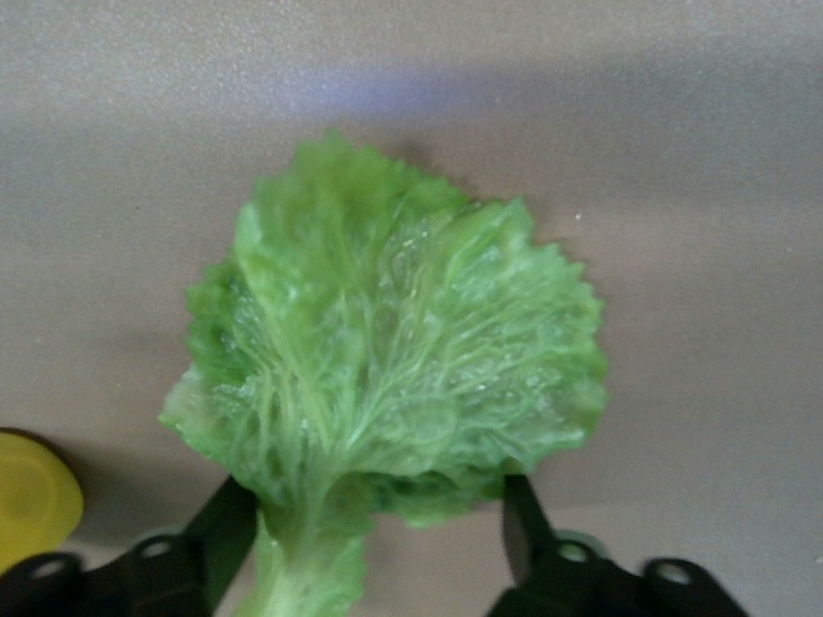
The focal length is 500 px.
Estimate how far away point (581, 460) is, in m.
0.154
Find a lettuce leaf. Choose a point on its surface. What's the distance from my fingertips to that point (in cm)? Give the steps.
Where the fingertips would meet: pixel (382, 492), depth ≈ 16.4 cm
Lettuce leaf: pixel (387, 387), depth ≈ 12.1 cm
Ahead = object depth − fingertip depth = 12.1 − 16.4 = -4.3 cm
Right of the fingertips ≈ 0.4 cm
Down from the fingertips ≈ -4.1 cm
Distance = √(ahead² + right² + down²) = √((-4.3)² + 0.4² + (-4.1)²) = 6.0 cm
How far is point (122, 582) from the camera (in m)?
0.101
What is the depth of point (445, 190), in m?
0.116
